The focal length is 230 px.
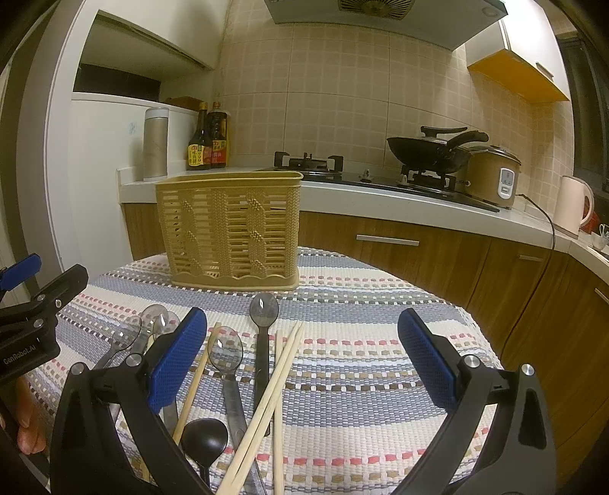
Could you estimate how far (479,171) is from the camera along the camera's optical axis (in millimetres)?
734

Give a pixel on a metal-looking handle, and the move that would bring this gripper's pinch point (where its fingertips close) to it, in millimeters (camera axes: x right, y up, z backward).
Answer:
(388,240), offset (175, 52, -343)

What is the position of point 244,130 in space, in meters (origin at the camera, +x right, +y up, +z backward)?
(-0.272, 0.538, -0.957)

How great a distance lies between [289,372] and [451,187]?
0.80 m

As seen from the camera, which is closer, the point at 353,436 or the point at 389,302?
the point at 353,436

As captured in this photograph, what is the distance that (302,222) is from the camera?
1.577ft

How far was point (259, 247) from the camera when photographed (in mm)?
280

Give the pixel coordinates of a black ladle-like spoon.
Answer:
(204,438)

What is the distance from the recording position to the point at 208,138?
78.4 cm

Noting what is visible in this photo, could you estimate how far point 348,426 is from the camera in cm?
13.8

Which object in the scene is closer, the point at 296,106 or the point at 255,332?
the point at 255,332

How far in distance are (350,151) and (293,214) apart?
80.9cm

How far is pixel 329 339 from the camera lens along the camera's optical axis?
22.6 centimetres

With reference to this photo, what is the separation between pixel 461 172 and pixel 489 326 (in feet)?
2.18

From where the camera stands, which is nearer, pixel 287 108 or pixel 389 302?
pixel 389 302

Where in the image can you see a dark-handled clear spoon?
[263,335]

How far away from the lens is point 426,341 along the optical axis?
7.7cm

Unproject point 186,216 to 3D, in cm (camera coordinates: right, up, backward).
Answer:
(-14.2, 3.8, -25.6)

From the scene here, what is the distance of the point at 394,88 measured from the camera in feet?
2.67

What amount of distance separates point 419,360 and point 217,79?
125.2 cm
